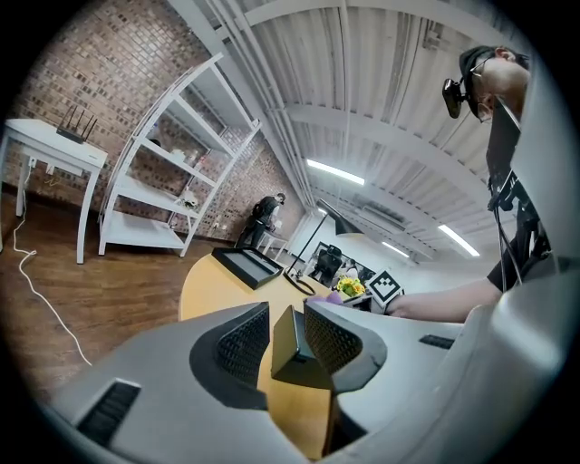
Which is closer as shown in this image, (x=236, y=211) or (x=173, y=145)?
(x=173, y=145)

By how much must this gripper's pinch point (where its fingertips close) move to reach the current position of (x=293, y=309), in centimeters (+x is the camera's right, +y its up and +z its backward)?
(-0.1, -11.9, -16.6)

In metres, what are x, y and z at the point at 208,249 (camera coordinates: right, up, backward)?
(-1.405, -0.323, -2.169)

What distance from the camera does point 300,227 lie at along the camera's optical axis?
562.6cm

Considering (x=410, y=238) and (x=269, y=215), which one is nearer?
(x=269, y=215)

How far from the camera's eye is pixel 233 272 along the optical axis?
17.72 inches

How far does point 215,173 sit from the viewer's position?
6.572 feet

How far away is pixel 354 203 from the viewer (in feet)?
13.610

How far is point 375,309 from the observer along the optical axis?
0.242m

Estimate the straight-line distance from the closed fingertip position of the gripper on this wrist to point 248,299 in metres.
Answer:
0.317

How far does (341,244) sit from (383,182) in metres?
2.886

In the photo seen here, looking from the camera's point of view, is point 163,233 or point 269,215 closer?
point 163,233

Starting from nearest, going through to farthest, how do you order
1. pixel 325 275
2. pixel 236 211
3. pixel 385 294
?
pixel 385 294, pixel 325 275, pixel 236 211

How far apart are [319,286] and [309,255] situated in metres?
4.572

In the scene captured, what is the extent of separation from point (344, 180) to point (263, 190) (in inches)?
81.92

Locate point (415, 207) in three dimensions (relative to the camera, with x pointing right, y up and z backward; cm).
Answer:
(293.7, 54.2, -252.7)

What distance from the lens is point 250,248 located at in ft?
2.460

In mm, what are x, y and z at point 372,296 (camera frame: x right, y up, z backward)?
(181, -144, -256)

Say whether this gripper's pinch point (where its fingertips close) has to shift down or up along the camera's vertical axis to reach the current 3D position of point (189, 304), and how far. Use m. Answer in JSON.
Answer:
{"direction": "down", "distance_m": 0.095}

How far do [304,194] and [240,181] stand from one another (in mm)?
3007

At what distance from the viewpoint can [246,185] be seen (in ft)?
8.989

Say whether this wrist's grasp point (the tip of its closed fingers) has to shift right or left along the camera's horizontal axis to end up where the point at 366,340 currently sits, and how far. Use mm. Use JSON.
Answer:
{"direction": "right", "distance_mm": 28}

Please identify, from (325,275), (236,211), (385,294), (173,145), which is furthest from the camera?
(236,211)

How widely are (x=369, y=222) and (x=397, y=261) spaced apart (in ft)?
5.922

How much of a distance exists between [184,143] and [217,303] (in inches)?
82.09

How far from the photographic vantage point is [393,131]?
4.442ft

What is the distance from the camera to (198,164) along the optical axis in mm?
1239
